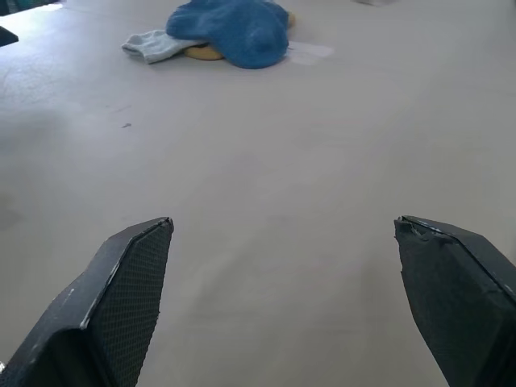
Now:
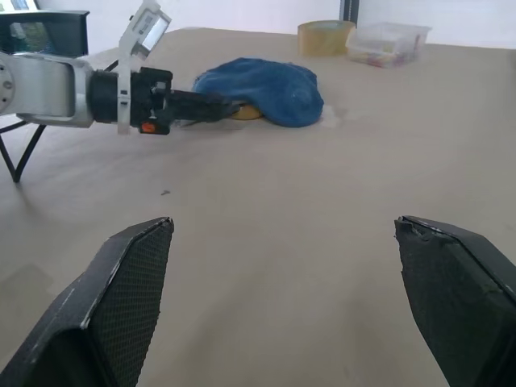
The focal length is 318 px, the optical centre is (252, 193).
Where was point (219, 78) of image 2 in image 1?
[184, 17]
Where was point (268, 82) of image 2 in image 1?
[233, 21]
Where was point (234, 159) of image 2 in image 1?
[188, 97]
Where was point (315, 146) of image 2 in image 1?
[272, 85]
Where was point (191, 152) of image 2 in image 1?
[148, 91]
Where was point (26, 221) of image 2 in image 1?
out of view
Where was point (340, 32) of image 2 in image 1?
out of view
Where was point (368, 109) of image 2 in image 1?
[335, 50]
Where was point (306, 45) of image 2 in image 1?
out of view
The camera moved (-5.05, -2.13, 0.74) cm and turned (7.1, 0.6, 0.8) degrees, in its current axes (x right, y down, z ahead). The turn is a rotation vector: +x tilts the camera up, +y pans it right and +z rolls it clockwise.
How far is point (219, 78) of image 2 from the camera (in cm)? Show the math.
In image 1: (184, 17)
Lens distortion: small
Corrected for the turn = (184, 17) rotated by (-7.1, -0.6, -0.8) degrees = (182, 66)
Parallax in x = 182 − 219 = -37 px
Pixels from centre = 182 − 252 = -70 px
Depth = (focal length × move right − pixels from centre × move ahead) / parallax = (318 × (-5.05) − (-70) × 0.74) / (-37) = (-1605.9 − (-51.8)) / (-37) = -1554.1 / (-37) = 42.0 cm
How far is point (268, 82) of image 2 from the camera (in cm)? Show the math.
In image 1: (233, 21)
Lens distortion: small
Corrected for the turn = (233, 21) rotated by (-7.1, -0.6, -0.8) degrees = (229, 69)
Parallax in x = 229 − 268 = -39 px
Pixels from centre = 229 − 252 = -23 px
Depth = (focal length × move right − pixels from centre × move ahead) / parallax = (318 × (-5.05) − (-23) × 0.74) / (-39) = (-1605.9 − (-17.02)) / (-39) = -1588.88 / (-39) = 40.7 cm
